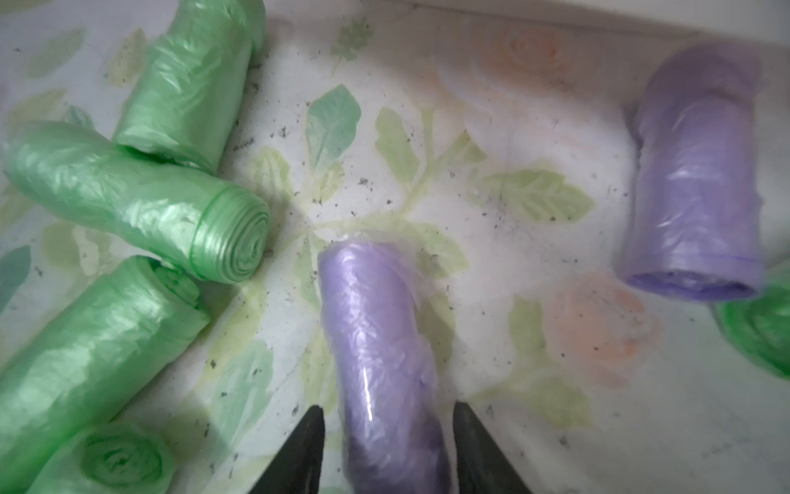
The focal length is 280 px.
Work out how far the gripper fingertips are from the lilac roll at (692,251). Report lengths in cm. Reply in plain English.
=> The gap from the gripper tips to the lilac roll at (692,251) is around 12.1 cm.
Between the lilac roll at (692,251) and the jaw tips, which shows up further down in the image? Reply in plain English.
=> In the image, the jaw tips appear further down.
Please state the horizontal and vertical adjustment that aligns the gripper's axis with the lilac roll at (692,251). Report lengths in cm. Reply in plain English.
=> Aligning the claw with the lilac roll at (692,251) in the gripper frame takes 10.8 cm to the right and 4.6 cm up.
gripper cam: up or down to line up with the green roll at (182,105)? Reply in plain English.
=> In image space, the end effector points at the green roll at (182,105) after moving up.
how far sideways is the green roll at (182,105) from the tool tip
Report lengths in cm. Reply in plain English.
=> To line the gripper up with the green roll at (182,105), it needs to move 9.2 cm to the left.
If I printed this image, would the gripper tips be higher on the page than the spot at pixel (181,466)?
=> Yes.
